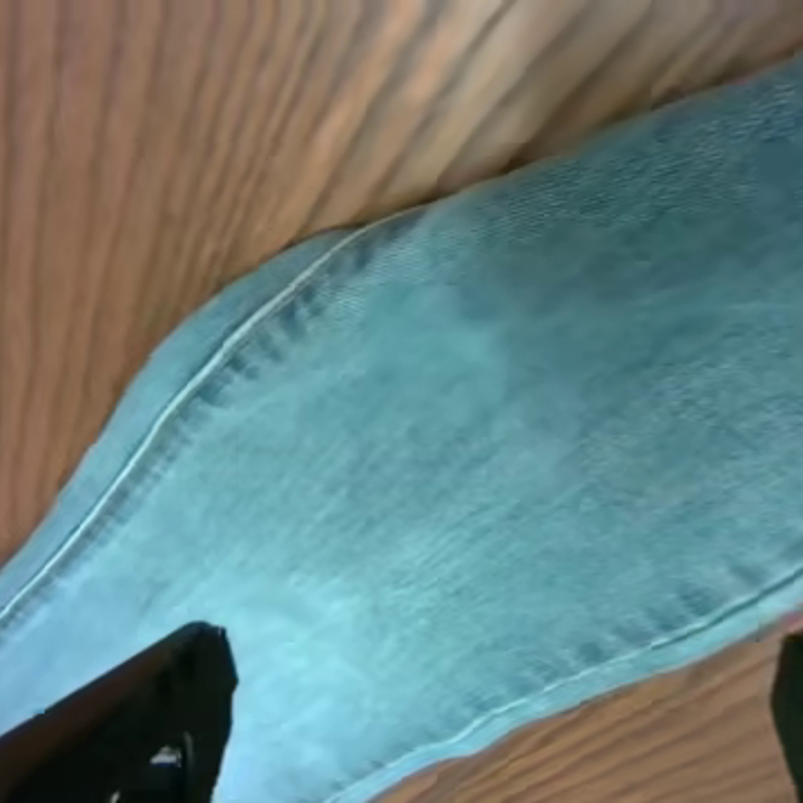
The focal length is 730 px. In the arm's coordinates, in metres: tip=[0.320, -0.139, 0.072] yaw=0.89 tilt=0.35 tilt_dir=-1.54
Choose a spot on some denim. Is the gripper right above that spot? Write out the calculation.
Denim: at (643, 380)
Going straight down, the gripper lands at: (602, 343)
Gap right in the picture ≈ 0.009 m
Gap up in the picture ≈ -0.008 m
Picture right, in the arm's axes = (cos(yaw), sin(yaw)) = (cos(0.89), sin(0.89)) = (0.629, 0.777)
Picture up, in the arm's axes = (-sin(yaw), cos(yaw)) = (-0.777, 0.629)
Move = gap right × picture right + gap up × picture up = 0.009 × (0.629, 0.777) + (-0.008) × (-0.777, 0.629) = (0.012, 0.002) m
Target = tip + move = (0.320, -0.139) + (0.012, 0.002) = (0.332, -0.137) m
Distance to move = √(0.012² + 0.002²) = 0.012 m
Lined up (within 0.02 m)? 0.012 < 0.02, so yes
